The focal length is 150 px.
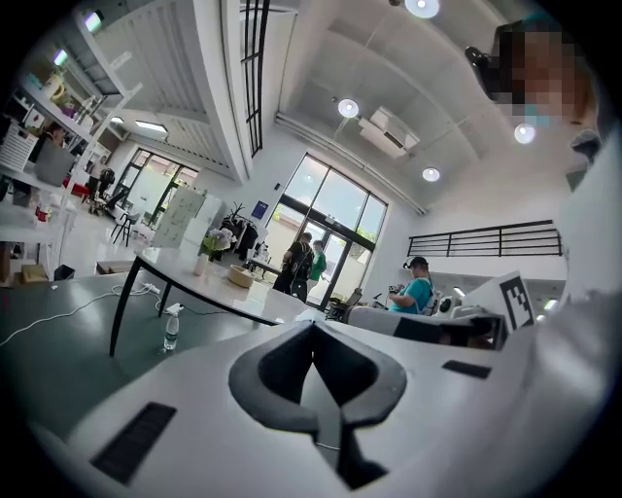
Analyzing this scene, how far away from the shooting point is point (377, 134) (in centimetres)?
339.7

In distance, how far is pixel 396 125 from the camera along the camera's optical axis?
2.90 meters

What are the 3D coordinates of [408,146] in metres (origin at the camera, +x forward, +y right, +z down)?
(3.221, 2.760, -2.898)

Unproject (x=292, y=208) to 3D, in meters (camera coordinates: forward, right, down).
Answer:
(4.298, -0.572, -1.197)

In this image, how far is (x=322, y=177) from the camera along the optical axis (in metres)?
4.61

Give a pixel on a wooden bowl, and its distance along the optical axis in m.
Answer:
(240, 274), 0.918 m

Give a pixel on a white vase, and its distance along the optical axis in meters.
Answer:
(200, 264), 0.705 meters

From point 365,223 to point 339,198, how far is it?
126.7cm

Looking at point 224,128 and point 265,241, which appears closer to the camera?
point 224,128

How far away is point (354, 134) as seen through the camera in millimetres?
4145

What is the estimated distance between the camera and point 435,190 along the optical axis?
453.2cm

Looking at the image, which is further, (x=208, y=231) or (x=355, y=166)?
(x=355, y=166)

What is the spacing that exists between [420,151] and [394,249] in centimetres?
356.9

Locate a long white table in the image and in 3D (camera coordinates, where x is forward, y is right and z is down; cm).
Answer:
(186,281), at (55.5, -58.1, 15.4)

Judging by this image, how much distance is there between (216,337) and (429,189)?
7.49m

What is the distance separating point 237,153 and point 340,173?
3470 millimetres

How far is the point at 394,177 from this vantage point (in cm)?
476.5

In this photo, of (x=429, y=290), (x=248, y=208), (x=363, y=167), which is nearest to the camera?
(x=429, y=290)

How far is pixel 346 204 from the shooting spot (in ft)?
15.75

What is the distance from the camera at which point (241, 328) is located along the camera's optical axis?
5.464ft
